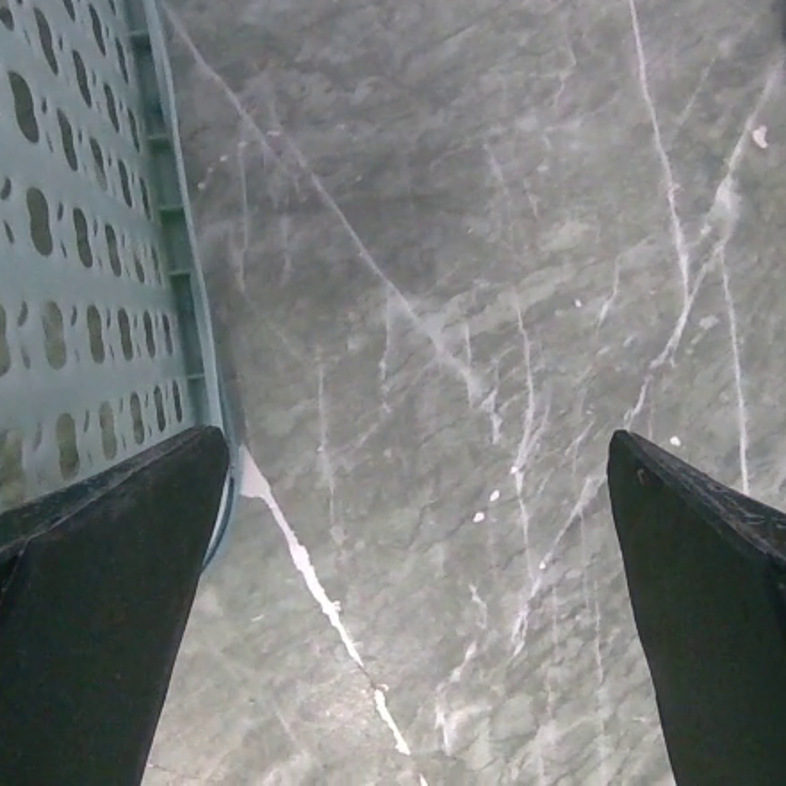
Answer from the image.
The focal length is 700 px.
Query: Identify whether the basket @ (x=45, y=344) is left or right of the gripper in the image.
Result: left
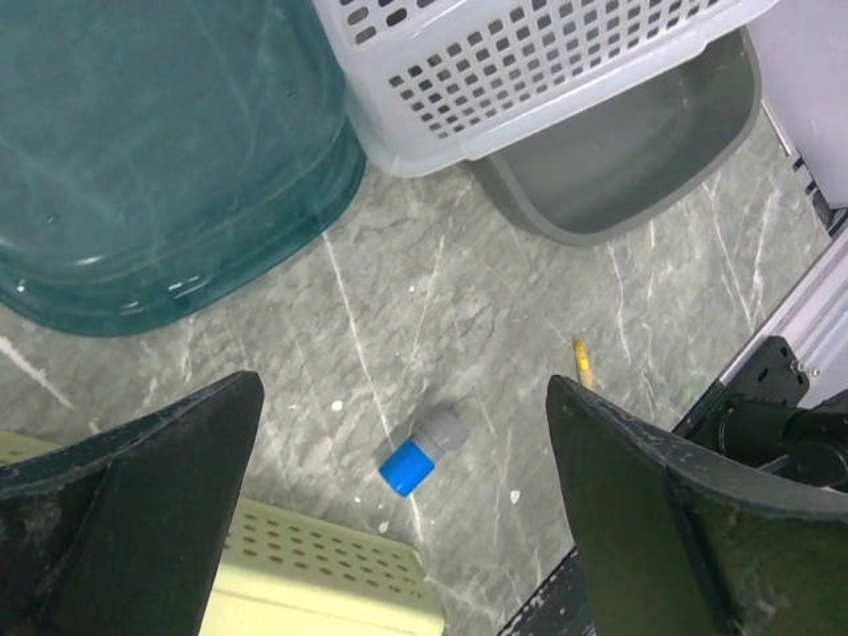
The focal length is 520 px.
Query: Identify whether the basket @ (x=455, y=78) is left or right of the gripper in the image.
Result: right
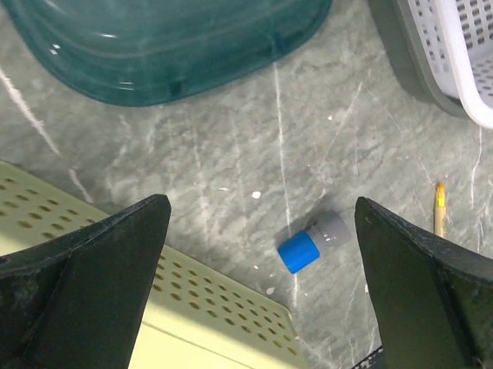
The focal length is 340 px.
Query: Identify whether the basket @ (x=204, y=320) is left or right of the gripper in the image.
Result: left
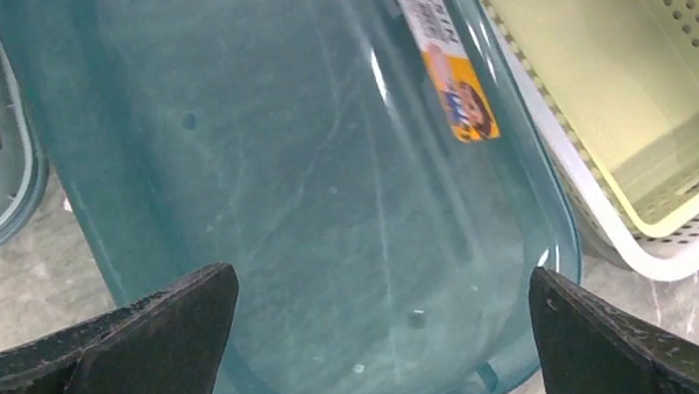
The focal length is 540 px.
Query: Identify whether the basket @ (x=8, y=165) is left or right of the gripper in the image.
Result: left
